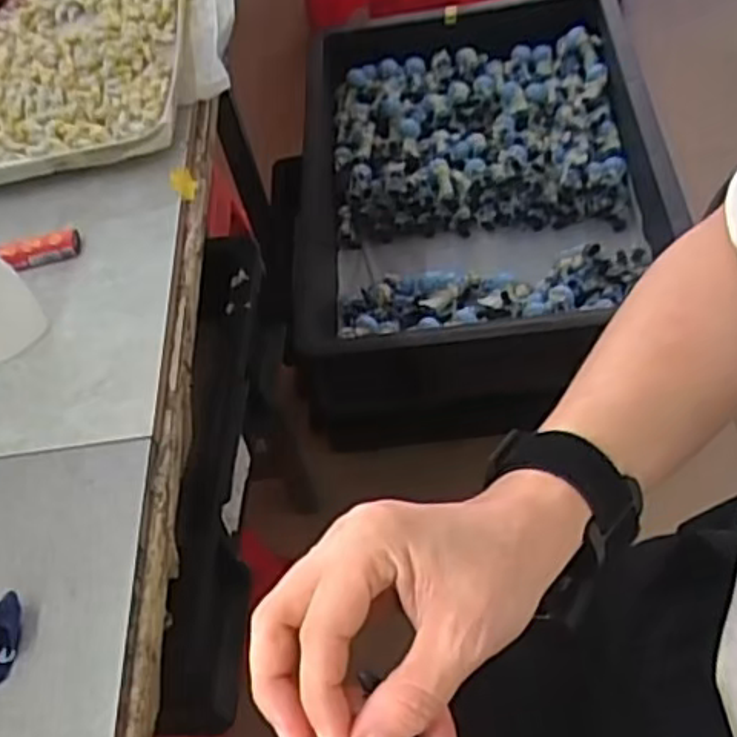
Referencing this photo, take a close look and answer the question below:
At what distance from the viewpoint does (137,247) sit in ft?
1.698

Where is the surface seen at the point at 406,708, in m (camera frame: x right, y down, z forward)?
(0.012, 0.109, 0.269)

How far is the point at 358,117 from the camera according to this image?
1142 millimetres

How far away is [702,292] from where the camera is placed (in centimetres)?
37.4

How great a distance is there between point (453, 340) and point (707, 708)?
48.1cm

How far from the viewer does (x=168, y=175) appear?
0.544 metres

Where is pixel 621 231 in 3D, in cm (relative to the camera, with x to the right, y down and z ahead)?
(29.6, -16.0, 102.8)

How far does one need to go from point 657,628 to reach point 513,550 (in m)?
0.195

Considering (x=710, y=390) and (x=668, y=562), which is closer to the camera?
(x=710, y=390)

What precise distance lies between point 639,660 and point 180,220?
36.7 cm

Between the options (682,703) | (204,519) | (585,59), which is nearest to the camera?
(682,703)

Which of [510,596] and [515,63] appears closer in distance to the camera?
[510,596]

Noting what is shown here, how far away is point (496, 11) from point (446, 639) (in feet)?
3.457

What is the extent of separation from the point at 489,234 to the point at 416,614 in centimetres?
82.1

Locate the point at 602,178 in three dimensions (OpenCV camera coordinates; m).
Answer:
(0.274, -0.220, 1.030)

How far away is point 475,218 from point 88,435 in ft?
2.342

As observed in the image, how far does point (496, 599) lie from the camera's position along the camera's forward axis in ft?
0.938

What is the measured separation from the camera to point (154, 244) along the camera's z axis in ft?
1.699

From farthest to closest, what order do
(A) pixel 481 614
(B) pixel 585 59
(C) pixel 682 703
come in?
(B) pixel 585 59 → (C) pixel 682 703 → (A) pixel 481 614

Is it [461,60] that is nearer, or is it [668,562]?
[668,562]

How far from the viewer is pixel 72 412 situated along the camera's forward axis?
447 millimetres

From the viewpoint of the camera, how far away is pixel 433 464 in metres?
1.306

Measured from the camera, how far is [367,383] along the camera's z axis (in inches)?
34.58
